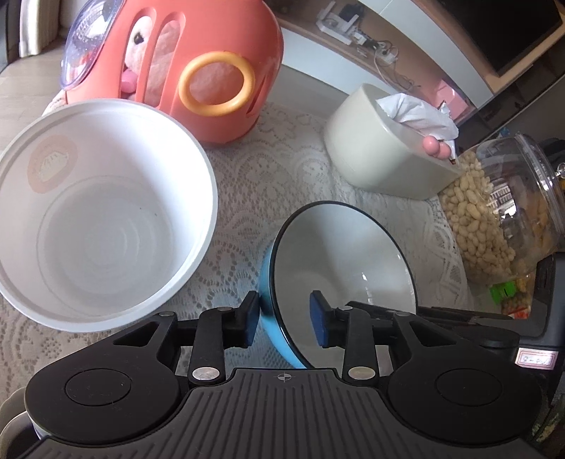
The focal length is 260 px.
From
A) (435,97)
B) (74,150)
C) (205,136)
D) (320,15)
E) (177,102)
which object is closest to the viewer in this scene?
(74,150)

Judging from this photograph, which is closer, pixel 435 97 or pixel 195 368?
pixel 195 368

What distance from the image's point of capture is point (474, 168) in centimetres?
36.0

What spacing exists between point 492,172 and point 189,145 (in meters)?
0.455

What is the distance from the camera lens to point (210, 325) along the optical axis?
86 millimetres

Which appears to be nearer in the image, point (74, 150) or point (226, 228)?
point (74, 150)

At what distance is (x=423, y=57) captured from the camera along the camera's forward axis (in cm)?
134.7

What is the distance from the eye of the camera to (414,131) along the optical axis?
29.5 cm

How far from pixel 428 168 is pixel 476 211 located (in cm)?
12.8

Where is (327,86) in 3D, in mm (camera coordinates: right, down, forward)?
(265, -876, 1392)

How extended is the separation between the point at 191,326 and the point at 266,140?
0.255m

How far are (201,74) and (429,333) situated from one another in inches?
8.09

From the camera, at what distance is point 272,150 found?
0.975 feet

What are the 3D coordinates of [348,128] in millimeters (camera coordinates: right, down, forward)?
(80, -127, 298)

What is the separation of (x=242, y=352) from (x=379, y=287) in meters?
0.121

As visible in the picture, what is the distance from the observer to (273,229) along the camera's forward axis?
0.252 m

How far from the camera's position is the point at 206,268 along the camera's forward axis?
0.671ft

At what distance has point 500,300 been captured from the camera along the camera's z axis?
1.564 feet

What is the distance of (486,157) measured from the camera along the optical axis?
0.346 metres

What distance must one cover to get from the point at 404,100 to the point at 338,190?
0.148 metres

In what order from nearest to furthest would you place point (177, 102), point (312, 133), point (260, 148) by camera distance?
point (177, 102) → point (260, 148) → point (312, 133)

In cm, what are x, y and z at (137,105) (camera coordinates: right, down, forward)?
(-9.5, -8.3, 14.0)
